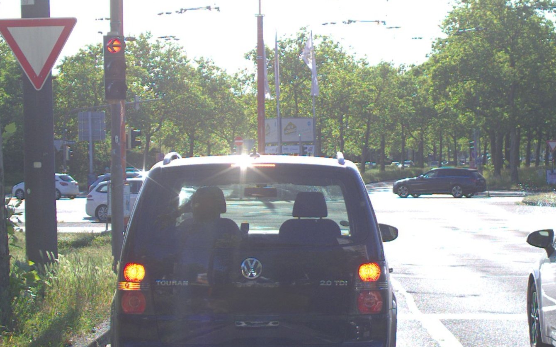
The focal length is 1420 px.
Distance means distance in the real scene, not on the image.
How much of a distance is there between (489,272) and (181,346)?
14618 mm

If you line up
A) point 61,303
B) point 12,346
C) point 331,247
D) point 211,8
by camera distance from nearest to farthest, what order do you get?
point 331,247
point 12,346
point 61,303
point 211,8

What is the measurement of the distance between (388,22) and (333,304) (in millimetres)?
28756

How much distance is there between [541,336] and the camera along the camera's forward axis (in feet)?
39.2

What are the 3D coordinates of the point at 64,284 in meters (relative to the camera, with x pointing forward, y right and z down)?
(13.72, -2.06, 1.06)

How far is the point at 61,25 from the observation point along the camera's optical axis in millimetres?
14580

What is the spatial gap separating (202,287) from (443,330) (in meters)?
6.41

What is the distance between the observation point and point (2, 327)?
39.0ft

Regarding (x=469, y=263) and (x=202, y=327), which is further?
(x=469, y=263)

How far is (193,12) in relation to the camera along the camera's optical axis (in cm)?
3312

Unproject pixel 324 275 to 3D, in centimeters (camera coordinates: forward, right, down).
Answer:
(799, 26, 57)

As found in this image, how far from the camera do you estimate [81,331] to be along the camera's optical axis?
39.5ft

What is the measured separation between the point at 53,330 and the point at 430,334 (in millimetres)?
3590

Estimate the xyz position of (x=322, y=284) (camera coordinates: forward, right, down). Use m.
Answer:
(7.97, 0.25, 0.62)

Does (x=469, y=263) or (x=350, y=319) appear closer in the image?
(x=350, y=319)

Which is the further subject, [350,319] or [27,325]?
[27,325]

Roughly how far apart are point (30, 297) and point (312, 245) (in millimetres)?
5369

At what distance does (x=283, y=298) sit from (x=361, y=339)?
0.50m

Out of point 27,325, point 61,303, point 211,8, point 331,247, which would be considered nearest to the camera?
point 331,247

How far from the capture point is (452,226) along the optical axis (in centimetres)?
3985

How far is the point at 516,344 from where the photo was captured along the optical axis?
12684 mm

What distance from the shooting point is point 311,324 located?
795 centimetres

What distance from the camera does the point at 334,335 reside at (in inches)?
314
